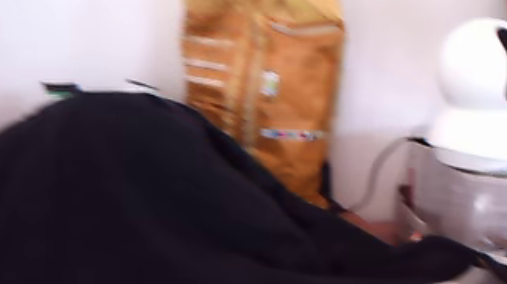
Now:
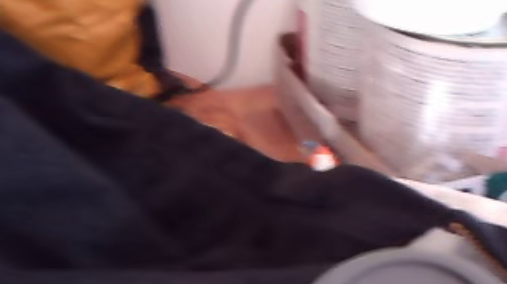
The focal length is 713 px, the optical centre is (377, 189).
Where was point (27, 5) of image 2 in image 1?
[270, 157]
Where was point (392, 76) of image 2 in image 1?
[455, 194]
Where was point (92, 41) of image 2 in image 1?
[299, 177]
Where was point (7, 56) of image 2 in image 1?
[263, 177]
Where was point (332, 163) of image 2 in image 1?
[420, 239]
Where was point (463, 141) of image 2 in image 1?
[494, 229]
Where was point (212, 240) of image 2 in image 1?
[353, 276]
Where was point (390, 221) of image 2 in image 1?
[448, 261]
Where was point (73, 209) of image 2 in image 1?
[290, 245]
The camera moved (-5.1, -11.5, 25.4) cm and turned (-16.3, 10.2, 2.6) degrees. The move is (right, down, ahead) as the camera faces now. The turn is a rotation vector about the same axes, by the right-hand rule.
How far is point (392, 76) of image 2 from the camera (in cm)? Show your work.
Match in image 1: (455, 194)
Lens distortion: small
Without the rotation = (455, 194) rotated by (16.3, -10.2, -2.6) degrees = (323, -15)
Disparity in y = -15 - 76 = -91 px
Pixels from centre = -15 - 189 = -204 px
Depth = (focal length × move down - pixels from centre × move ahead) / disparity = (713 × (-11.5) - (-204) × 25.4) / (-91) = (-8199.5 - (-5181.6)) / (-91) = -3017.9 / (-91) = 33.2 cm
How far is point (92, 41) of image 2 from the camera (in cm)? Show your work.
Match in image 1: (299, 177)
Lens distortion: small
Without the rotation = (299, 177) rotated by (16.3, -10.2, -2.6) degrees = (153, -31)
Disparity in y = -31 - 41 = -72 px
Pixels from centre = -31 - 189 = -220 px
Depth = (focal length × move down - pixels from centre × move ahead) / disparity = (713 × (-11.5) - (-220) × 25.4) / (-72) = (-8199.5 - (-5588)) / (-72) = -2611.5 / (-72) = 36.3 cm
